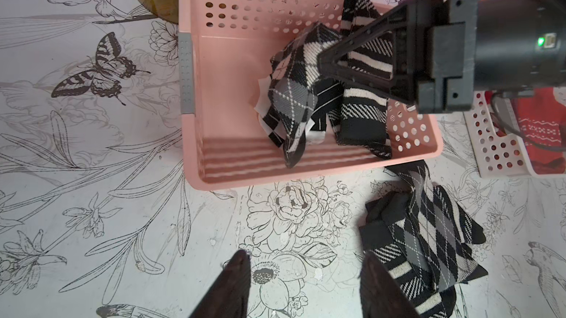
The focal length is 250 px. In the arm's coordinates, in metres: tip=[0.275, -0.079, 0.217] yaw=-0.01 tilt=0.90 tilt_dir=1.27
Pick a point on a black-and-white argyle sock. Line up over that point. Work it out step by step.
Black-and-white argyle sock: pixel (294, 100)
Where the gripper would land: (244, 241)
Gap right in the image ≈ 0.021 m
Gap up in the image ≈ 0.113 m
Image right, in the arm's axes = (cos(yaw), sin(yaw)) = (cos(-0.01), sin(-0.01)) = (1.000, -0.010)
Image up, in the arm's axes = (-sin(yaw), cos(yaw)) = (0.010, 1.000)
Move = gap right * image right + gap up * image up = 0.021 * (1.000, -0.010) + 0.113 * (0.010, 1.000) = (0.022, 0.113) m
New position = tip + move = (0.275, -0.079) + (0.022, 0.113) = (0.297, 0.034) m
Distance to move = sqrt(0.022^2 + 0.113^2) = 0.115 m
Already lined up (within 0.02 m)? 0.115 >= 0.02, so no
